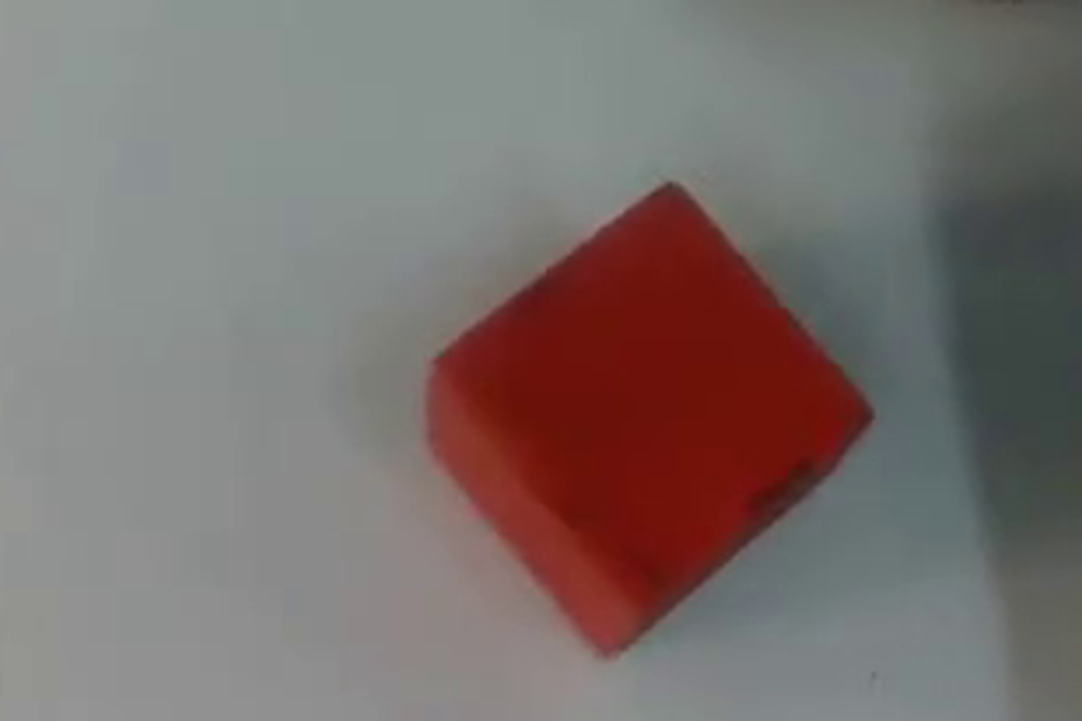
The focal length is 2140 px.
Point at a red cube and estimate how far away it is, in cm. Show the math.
Position in the image: (642, 411)
Edge pixels: (499, 529), (771, 297)
Apparent span = √((771 - 499)² + (529 - 297)²) = 358 px
Physical span ≈ 5.8 cm
Depth = focal length × physical span / apparent span = 2140 × 5.8 / 358 = 34.7 cm
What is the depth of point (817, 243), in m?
0.388
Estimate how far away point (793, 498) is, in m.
0.342
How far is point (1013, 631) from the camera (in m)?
0.370
